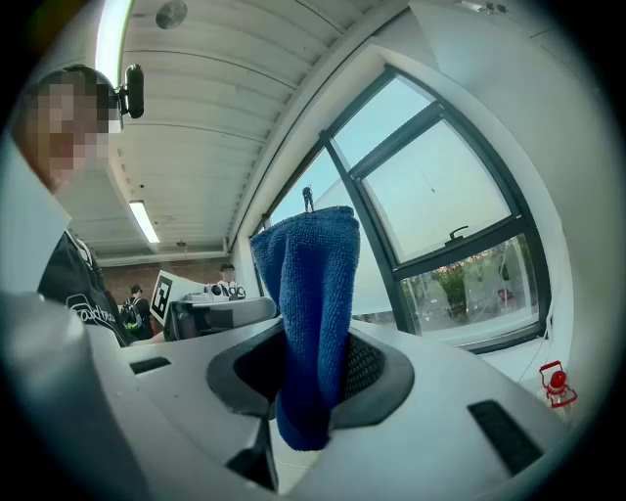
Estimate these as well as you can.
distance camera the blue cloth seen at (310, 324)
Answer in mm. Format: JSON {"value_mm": 75}
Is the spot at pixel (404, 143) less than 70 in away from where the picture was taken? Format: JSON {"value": true}
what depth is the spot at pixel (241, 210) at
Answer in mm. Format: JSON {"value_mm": 2446}
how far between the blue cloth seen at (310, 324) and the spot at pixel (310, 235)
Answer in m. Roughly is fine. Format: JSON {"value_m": 0.05}
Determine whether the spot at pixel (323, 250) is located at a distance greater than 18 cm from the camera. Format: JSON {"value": false}
